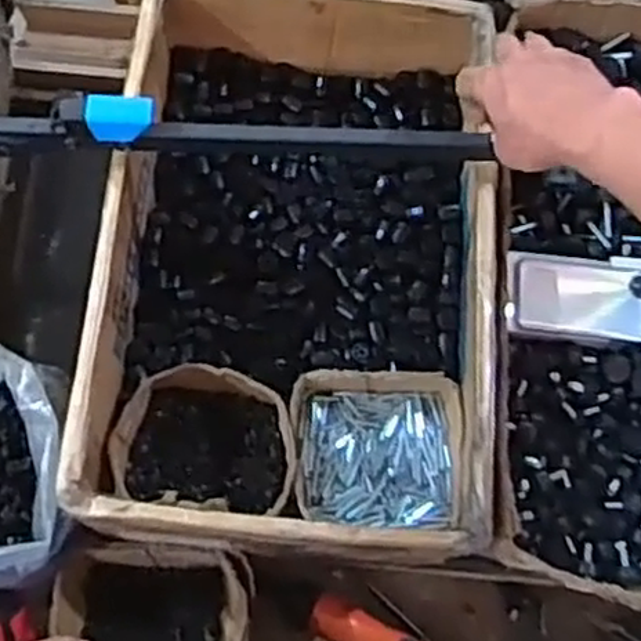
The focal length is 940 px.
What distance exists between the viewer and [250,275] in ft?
3.15

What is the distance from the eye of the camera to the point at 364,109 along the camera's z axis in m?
1.01

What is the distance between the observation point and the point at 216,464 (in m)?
0.90

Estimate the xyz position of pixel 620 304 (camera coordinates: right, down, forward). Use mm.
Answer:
(298, -17, 944)

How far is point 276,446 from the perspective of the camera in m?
0.90

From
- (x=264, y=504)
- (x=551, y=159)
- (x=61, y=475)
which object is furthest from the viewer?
(x=264, y=504)

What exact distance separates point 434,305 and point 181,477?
292 mm

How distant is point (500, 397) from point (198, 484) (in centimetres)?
28.7

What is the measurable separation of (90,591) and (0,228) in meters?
0.41

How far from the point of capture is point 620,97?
622mm

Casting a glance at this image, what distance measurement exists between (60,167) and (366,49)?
0.38m

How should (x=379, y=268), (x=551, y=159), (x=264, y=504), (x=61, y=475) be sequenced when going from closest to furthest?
(x=551, y=159)
(x=61, y=475)
(x=264, y=504)
(x=379, y=268)

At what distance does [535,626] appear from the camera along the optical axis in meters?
0.94

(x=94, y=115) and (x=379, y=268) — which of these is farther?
(x=379, y=268)

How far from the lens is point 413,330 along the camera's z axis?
0.93m

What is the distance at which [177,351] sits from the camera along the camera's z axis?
36.63 inches

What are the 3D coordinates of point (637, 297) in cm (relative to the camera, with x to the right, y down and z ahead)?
(31.3, -2.3, 93.9)

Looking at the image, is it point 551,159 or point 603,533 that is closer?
point 551,159

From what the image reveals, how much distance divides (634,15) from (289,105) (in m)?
0.39

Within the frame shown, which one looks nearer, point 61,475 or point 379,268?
point 61,475

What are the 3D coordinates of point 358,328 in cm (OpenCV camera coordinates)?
(3.8, 0.7, 94.5)

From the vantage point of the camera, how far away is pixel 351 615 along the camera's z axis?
2.990ft

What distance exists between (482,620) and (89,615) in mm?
372
